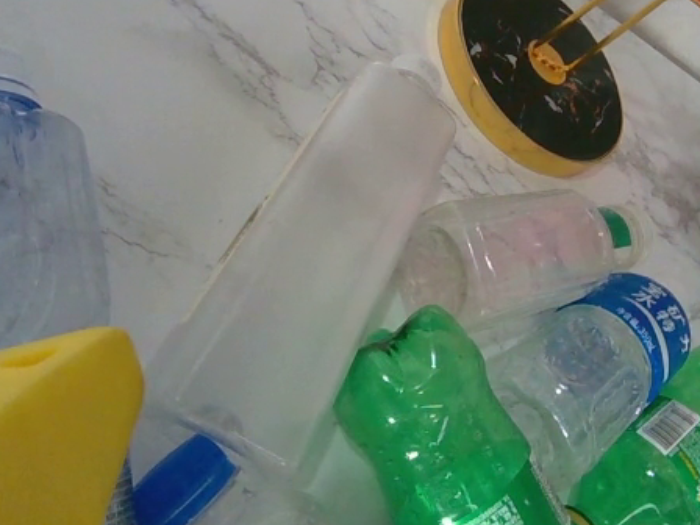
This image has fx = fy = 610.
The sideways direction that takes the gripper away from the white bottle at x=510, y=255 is left.
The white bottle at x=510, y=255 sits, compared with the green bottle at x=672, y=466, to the left in the photo.
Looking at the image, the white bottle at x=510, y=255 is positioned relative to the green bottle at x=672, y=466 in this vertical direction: up.
